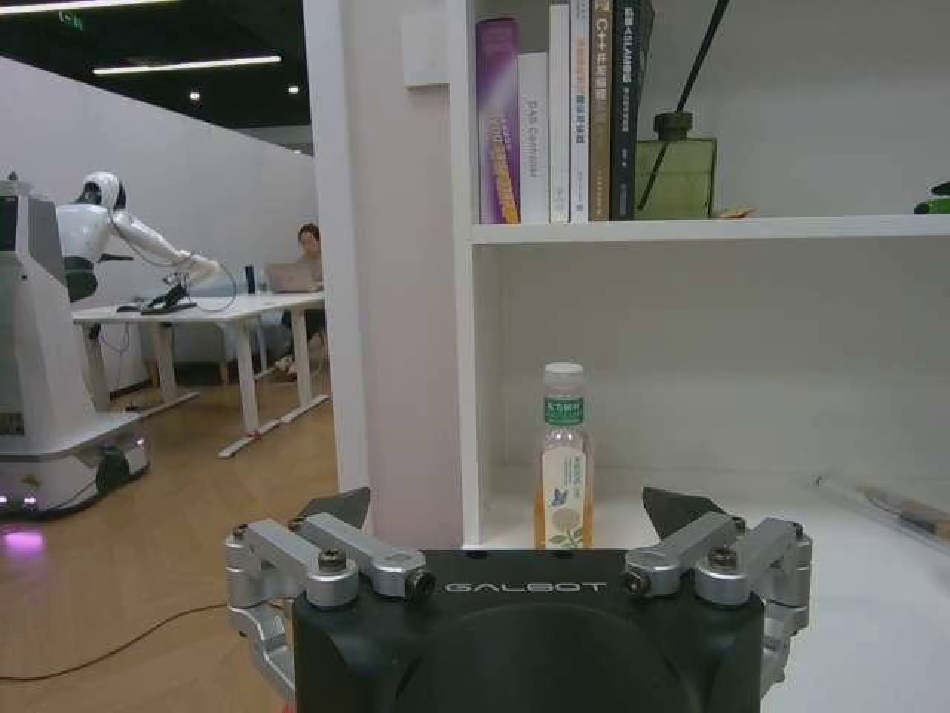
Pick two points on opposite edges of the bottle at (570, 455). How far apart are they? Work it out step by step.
Actual size ≈ 5.0 cm
Opposite edges: (541, 455), (591, 455)
Apparent size = 591 − 541 = 50 px
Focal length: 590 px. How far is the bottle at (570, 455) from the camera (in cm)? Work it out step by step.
Depth = focal length × actual size / apparent size = 590 × 5.0 / 50 = 59.0 cm
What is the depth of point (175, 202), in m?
4.403
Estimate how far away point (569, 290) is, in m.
0.809
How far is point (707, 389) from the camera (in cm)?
81.1
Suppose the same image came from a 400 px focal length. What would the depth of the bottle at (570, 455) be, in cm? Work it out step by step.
Depth = focal length × actual size / apparent size = 400 × 5.0 / 50 = 40.0 cm
